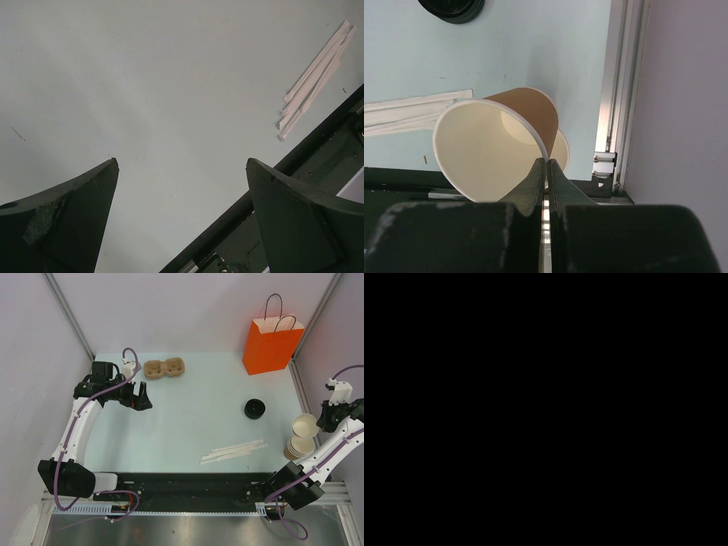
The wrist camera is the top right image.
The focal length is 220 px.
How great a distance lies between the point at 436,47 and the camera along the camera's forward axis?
0.36 meters

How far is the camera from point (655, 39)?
360 mm

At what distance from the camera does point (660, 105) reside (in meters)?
0.34

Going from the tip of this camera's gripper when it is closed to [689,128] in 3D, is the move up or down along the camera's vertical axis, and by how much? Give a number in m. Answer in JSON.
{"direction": "up", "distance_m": 0.029}

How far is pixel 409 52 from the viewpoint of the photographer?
357mm

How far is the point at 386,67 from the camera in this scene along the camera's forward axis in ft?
1.18

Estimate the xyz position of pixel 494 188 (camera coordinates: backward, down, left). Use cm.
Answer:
(-18.4, 4.1, 4.5)

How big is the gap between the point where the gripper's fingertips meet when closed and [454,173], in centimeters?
7.7

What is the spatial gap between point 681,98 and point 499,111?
0.24 metres

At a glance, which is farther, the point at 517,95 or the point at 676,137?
the point at 676,137

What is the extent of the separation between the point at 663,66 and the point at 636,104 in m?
0.09

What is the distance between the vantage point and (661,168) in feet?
1.09

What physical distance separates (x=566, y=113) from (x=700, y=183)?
0.22 m

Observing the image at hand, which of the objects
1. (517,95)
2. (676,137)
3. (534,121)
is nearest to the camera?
(534,121)

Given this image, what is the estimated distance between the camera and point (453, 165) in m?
0.17

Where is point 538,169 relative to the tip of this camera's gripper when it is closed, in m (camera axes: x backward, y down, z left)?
(0.029, 0.000, 0.004)

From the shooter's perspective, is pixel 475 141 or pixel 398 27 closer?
pixel 475 141

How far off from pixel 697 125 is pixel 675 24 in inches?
6.08

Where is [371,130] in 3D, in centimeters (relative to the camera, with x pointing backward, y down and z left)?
(-37.3, -1.2, 30.1)

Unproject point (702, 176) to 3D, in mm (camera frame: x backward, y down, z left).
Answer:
(-249, 43, -175)

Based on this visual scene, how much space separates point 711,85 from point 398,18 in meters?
0.45

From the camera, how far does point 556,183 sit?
0.10 meters

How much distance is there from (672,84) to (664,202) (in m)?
0.17

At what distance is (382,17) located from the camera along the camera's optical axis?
34.7 cm

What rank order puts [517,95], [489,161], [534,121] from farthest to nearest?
[489,161] → [517,95] → [534,121]

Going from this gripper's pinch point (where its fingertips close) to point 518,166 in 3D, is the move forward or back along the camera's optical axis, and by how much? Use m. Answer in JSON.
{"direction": "forward", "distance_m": 0.056}

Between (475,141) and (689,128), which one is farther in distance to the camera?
(689,128)
